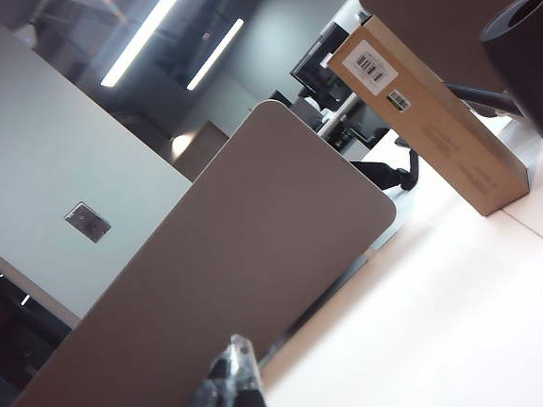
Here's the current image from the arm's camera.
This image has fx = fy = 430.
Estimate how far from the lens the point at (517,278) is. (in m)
Roughly 0.449 m
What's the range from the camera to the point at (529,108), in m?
Roughly 0.517 m
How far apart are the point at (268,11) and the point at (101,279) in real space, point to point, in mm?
Roughly 4333 mm
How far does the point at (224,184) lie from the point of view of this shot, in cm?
Roughly 76.7 cm
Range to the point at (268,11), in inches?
Roughly 198.5 in
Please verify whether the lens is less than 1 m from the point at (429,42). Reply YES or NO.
YES
